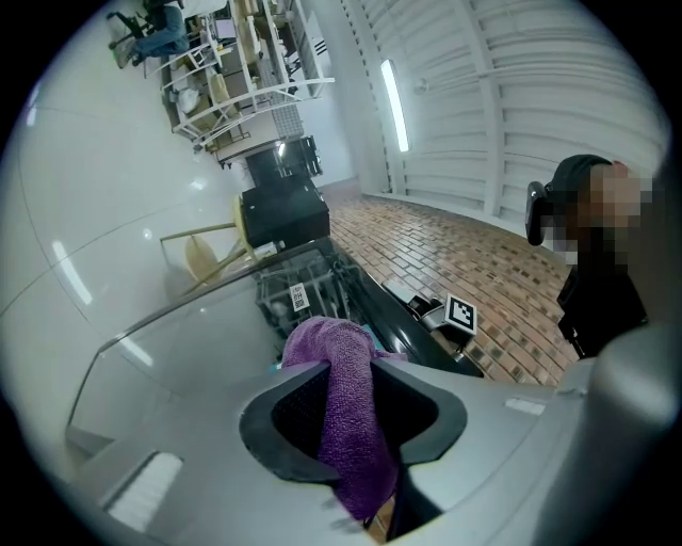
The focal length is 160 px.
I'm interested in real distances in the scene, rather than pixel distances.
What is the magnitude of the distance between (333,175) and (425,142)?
2612 millimetres

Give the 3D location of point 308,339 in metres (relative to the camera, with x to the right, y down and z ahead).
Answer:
(-0.028, 0.049, 0.114)

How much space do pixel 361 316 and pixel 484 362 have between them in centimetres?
55.4

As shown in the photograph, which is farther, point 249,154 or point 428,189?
point 249,154

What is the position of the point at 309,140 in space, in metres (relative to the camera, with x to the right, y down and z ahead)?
(-0.871, -3.237, 3.182)

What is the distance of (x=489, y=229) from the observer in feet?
3.337

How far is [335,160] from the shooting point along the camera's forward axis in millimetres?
3557

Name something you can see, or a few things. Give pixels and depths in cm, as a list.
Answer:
- purple cloth (343, 364): 9.0 cm

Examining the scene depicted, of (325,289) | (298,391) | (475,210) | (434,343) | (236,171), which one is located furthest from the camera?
(236,171)

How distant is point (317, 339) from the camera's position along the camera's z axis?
4.31 inches

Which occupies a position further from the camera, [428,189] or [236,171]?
[236,171]

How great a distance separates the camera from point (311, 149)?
334.6 cm

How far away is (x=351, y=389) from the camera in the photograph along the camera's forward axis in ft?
0.261

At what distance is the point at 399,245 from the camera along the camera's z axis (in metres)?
1.105

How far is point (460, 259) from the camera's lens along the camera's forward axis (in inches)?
32.67

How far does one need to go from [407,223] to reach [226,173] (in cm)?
373.4

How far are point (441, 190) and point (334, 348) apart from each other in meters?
2.507

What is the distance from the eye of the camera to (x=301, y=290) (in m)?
0.241
